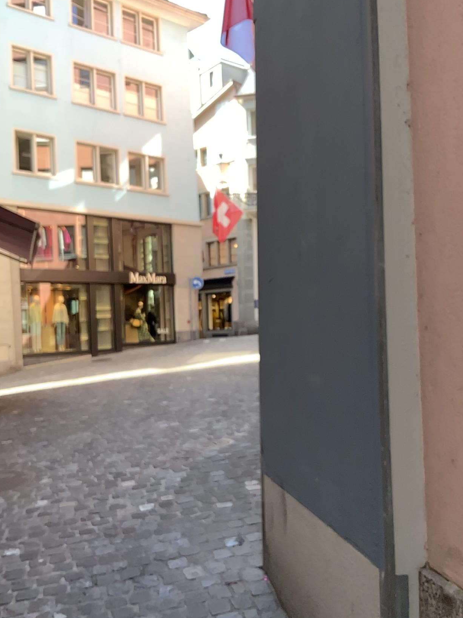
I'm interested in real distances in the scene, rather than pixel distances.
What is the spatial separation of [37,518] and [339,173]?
2656 mm

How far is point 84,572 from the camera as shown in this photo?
8.78 feet

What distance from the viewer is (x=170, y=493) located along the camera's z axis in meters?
3.64

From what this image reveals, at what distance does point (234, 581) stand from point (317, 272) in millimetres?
1403

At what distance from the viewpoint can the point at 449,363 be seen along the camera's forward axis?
143cm

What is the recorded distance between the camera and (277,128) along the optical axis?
226 centimetres

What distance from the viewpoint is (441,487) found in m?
1.47

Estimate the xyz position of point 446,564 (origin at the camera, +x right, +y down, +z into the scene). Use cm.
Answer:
(51, 61, 145)

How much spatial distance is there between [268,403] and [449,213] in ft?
4.09

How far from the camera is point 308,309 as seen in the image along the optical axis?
2.01 metres

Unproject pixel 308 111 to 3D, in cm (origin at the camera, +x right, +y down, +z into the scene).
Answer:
(25, -63, 198)

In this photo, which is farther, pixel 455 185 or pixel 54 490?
pixel 54 490

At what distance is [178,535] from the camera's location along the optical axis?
299 cm

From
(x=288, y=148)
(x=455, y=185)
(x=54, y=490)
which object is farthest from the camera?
(x=54, y=490)

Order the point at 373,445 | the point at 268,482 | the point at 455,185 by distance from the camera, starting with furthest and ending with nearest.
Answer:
1. the point at 268,482
2. the point at 373,445
3. the point at 455,185

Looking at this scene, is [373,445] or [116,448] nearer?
[373,445]

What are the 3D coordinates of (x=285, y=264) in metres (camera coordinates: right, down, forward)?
(0.20, -0.16, 2.22)

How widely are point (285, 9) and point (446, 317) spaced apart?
1319 millimetres

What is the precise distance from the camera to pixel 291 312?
7.16 feet

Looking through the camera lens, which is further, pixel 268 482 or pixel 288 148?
pixel 268 482

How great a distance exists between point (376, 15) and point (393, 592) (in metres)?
1.47

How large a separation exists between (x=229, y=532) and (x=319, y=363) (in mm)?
1423

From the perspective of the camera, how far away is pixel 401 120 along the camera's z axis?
1.57 m
